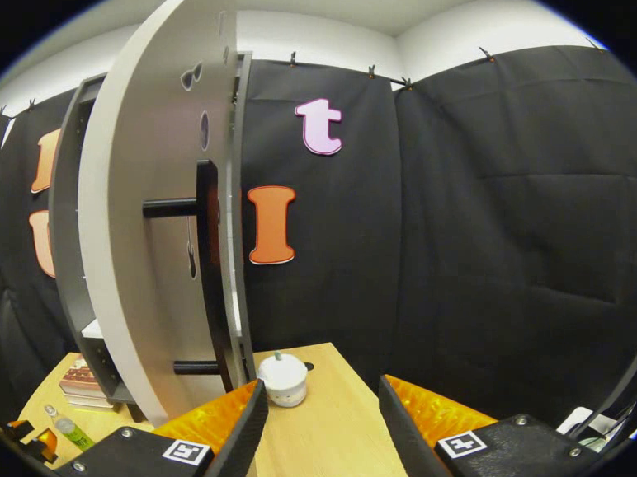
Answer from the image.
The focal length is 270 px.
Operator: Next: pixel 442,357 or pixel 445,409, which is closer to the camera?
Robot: Pixel 445,409.
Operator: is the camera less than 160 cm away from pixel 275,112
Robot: Yes.
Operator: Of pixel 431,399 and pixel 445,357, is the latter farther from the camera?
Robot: Yes.
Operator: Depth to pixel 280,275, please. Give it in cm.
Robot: 109.4 cm.
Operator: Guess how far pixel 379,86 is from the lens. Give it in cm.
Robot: 118.3 cm.
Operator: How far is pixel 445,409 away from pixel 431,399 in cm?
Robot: 1.2 cm.
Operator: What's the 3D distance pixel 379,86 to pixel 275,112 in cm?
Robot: 61.6 cm.
